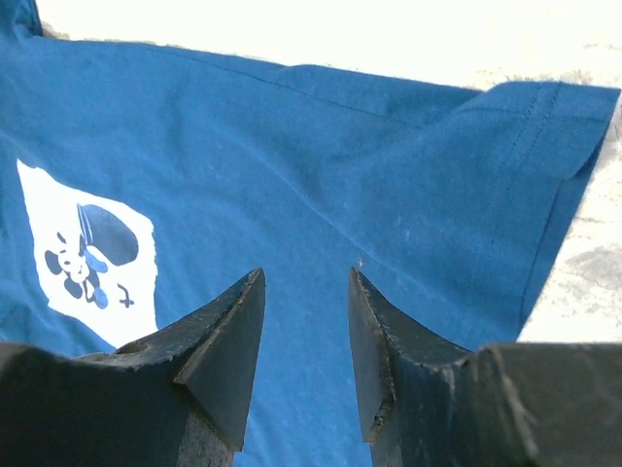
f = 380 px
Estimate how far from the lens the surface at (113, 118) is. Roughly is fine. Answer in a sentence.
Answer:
The distance from the camera to the surface at (113, 118) is 28 centimeters.
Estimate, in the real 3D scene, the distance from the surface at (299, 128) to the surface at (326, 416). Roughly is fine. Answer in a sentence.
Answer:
The straight-line distance between the surface at (299, 128) and the surface at (326, 416) is 21 centimeters.
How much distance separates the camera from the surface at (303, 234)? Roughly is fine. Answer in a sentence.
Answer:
In this image, the depth of the surface at (303, 234) is roughly 24 centimeters.
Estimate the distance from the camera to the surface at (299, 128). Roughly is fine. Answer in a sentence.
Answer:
From where the picture was taken, the surface at (299, 128) is about 21 centimeters away.
